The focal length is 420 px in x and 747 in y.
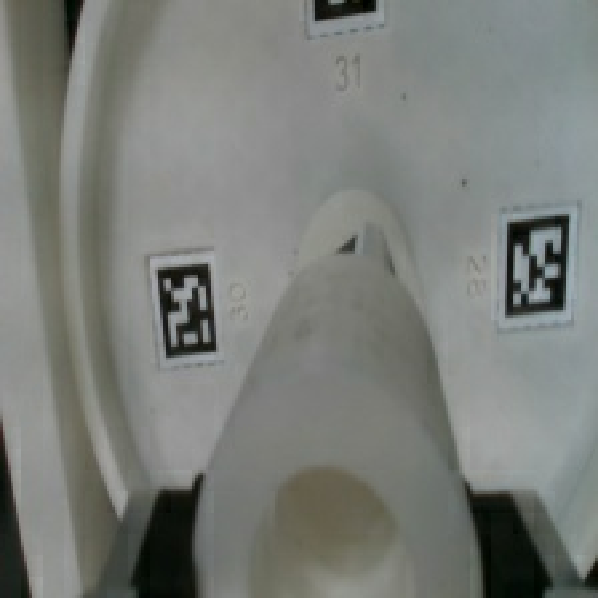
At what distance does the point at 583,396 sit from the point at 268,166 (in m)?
0.12

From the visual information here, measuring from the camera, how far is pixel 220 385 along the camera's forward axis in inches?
6.46

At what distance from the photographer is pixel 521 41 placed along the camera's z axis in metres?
0.13

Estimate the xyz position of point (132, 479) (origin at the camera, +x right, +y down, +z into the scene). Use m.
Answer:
(-0.066, 0.040, 0.164)

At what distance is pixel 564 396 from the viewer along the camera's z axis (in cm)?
15.5

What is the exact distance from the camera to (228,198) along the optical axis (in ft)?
0.49

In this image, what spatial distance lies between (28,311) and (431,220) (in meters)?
0.14

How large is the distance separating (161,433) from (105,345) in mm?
29

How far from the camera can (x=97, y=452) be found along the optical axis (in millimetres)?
157

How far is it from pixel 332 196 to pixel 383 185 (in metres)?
0.02

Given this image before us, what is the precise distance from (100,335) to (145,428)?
2.7cm

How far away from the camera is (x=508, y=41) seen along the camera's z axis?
13.4 centimetres

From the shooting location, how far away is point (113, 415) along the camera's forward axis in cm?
16.1

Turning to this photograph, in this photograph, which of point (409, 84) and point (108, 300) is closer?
point (409, 84)

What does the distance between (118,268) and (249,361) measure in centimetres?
5.2

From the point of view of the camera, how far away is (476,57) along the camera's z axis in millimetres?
135

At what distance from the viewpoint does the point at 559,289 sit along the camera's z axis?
5.81 inches

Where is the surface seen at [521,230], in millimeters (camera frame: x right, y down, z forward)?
(75, -12, 145)

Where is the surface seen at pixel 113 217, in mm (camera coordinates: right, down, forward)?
(-69, -16, 154)
